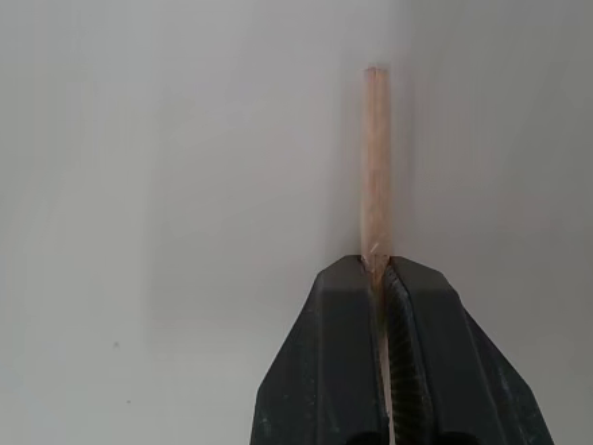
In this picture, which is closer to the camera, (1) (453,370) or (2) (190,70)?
(1) (453,370)

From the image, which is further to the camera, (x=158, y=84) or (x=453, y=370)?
(x=158, y=84)

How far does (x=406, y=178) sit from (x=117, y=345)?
2.53 inches

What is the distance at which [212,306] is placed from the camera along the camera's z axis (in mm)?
103

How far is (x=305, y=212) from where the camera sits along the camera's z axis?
10.2 cm

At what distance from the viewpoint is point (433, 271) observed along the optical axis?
0.277 ft

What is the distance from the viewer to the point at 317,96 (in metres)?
0.10

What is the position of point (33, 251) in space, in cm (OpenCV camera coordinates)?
(-5.1, 0.6, 10.6)

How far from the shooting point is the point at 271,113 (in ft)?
0.34

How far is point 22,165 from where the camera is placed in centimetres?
10.6

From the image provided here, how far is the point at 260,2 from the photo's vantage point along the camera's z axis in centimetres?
10.3

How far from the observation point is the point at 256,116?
0.10 meters

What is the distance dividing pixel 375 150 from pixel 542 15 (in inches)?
1.68

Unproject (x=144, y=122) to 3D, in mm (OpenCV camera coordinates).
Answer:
(-29, -19, 104)

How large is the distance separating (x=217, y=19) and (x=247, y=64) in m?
0.01

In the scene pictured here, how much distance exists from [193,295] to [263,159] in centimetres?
2.9

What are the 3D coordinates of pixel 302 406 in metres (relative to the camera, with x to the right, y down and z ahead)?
(0.001, 0.022, 0.062)

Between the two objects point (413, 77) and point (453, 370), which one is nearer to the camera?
point (453, 370)

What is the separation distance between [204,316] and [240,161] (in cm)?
3.1

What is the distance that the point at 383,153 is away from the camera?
0.10 meters

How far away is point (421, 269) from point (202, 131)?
4.9 centimetres
